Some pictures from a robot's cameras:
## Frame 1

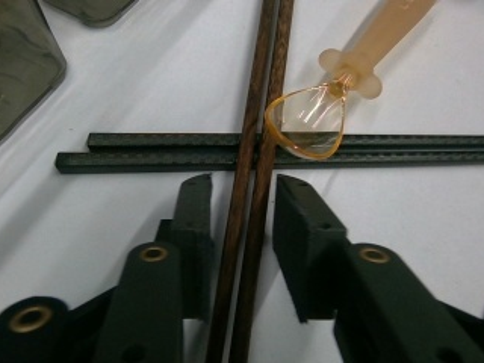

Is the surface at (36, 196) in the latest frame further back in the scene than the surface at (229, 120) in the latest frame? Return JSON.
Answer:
{"result": false}
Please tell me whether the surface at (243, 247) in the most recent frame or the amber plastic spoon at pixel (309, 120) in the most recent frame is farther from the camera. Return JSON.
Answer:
{"result": "amber plastic spoon at pixel (309, 120) in the most recent frame"}
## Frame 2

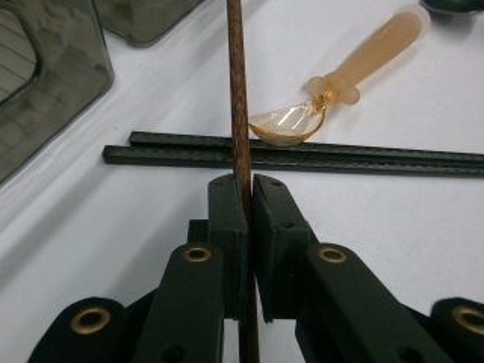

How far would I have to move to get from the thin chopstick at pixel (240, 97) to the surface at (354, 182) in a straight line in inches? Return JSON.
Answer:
{"result_in": 3}
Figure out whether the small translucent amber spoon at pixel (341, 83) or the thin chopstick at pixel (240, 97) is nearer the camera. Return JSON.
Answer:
{"result": "thin chopstick"}
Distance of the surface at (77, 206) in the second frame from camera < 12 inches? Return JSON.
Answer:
{"result": true}
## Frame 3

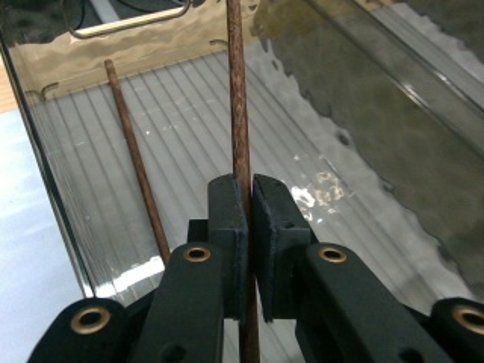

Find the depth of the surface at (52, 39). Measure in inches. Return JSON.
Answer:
{"result_in": 8}
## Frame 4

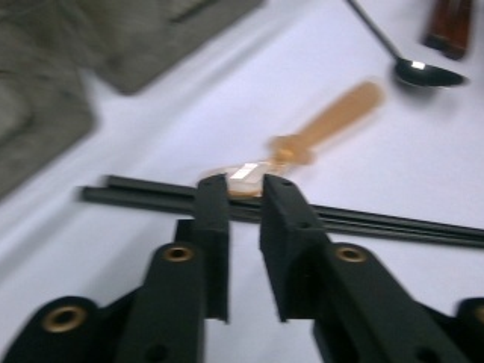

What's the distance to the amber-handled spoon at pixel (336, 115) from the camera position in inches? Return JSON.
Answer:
{"result_in": 8}
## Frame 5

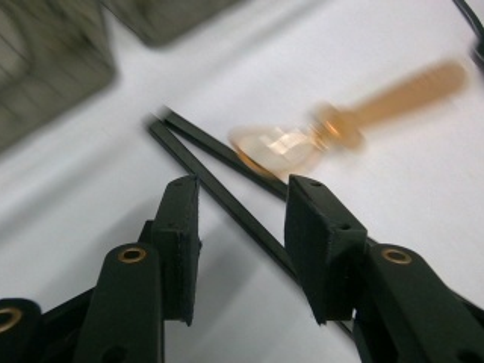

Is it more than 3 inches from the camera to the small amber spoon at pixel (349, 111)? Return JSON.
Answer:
{"result": true}
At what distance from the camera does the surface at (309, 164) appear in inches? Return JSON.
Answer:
{"result_in": 6}
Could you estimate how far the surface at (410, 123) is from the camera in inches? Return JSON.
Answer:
{"result_in": 7}
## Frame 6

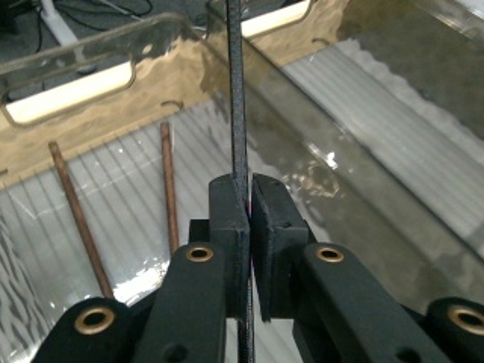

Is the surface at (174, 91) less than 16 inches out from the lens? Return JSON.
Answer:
{"result": true}
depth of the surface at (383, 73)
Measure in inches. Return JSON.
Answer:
{"result_in": 12}
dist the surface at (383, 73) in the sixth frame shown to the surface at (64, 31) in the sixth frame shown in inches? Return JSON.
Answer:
{"result_in": 56}
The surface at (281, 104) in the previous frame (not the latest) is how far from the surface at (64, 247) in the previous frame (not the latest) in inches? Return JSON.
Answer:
{"result_in": 4}
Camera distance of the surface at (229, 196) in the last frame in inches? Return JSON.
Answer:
{"result_in": 4}
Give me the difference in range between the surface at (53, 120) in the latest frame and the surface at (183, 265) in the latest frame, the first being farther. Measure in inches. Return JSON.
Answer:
{"result_in": 6}
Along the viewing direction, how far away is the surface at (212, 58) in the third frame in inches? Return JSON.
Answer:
{"result_in": 10}
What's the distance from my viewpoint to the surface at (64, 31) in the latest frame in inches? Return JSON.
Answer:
{"result_in": 51}
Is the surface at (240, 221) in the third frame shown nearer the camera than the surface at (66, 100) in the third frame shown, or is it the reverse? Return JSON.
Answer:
{"result": "surface at (240, 221) in the third frame shown"}
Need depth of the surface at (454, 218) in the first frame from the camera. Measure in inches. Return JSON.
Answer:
{"result_in": 5}
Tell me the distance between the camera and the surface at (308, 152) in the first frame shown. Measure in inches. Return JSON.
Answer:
{"result_in": 5}
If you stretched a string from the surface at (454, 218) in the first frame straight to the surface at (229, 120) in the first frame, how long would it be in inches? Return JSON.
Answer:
{"result_in": 4}
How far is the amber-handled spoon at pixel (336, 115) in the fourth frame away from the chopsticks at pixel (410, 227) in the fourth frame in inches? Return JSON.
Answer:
{"result_in": 3}
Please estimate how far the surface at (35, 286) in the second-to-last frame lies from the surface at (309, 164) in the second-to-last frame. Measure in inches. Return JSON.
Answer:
{"result_in": 5}
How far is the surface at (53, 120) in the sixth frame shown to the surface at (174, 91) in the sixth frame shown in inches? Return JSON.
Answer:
{"result_in": 4}
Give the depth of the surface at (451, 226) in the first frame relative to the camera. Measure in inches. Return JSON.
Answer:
{"result_in": 5}
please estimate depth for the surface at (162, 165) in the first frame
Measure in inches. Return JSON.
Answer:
{"result_in": 5}
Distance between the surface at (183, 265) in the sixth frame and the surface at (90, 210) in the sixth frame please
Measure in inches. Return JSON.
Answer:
{"result_in": 6}
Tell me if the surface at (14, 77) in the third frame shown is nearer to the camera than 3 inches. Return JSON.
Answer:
{"result": false}
